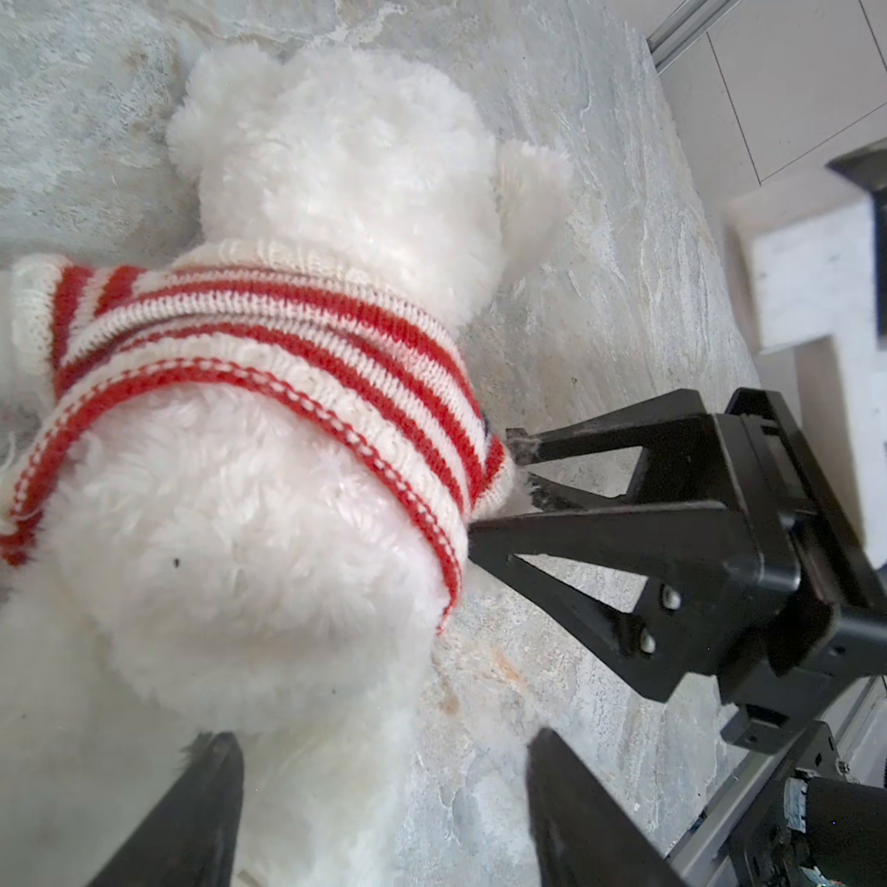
Looking at the image, how far left or right of the fingertips is the red-and-white striped knit sweater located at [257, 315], in meters? 0.029 left
Tell me the horizontal and vertical moves to align the end effector with the teddy bear. (in meters) 0.027 left, 0.038 up
From what the wrist cam shows, up or down to be dead-on the red-and-white striped knit sweater? up
Advance the TCP 0.1 m along its approach direction: would it remain short of the red-and-white striped knit sweater? Answer yes or no. No.
